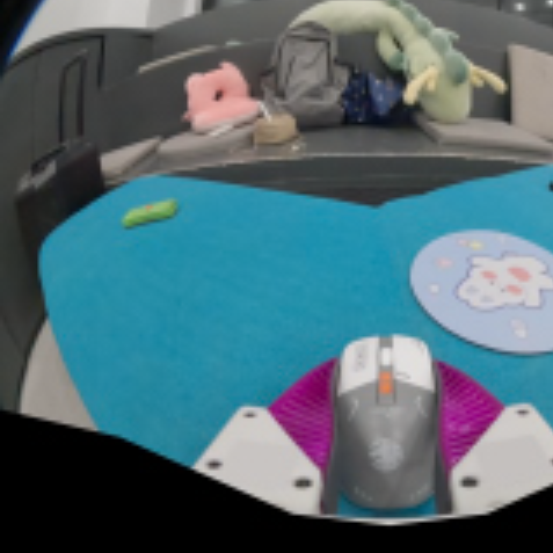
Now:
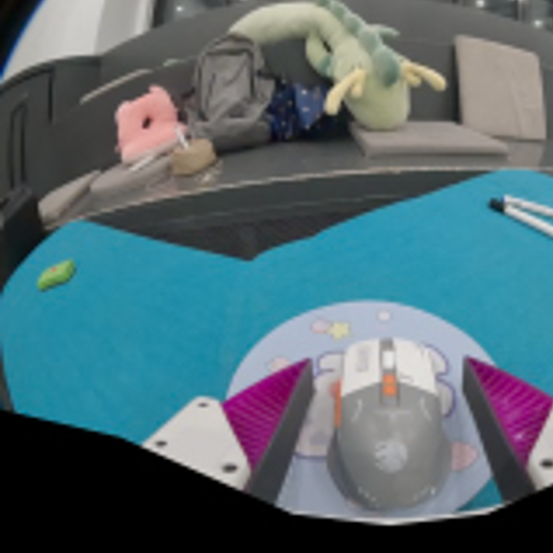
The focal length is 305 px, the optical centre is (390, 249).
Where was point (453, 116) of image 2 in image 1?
[505, 116]
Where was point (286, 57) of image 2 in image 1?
[356, 49]
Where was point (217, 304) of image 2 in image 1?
[368, 229]
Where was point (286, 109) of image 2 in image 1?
[360, 96]
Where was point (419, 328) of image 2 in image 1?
[525, 248]
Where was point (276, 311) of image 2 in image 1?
[421, 235]
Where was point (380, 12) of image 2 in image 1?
[437, 14]
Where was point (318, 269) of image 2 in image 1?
[440, 213]
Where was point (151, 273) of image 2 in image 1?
[282, 209]
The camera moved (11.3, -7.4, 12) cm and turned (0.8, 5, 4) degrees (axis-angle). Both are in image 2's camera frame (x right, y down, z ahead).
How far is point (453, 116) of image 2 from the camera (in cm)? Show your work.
Same point in image 1: (505, 116)
Lens distortion: too large to triangulate
Estimated depth ~ 125.2 cm
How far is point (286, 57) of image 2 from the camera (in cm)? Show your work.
Same point in image 1: (356, 49)
Lens distortion: too large to triangulate
Estimated depth ~ 93.5 cm
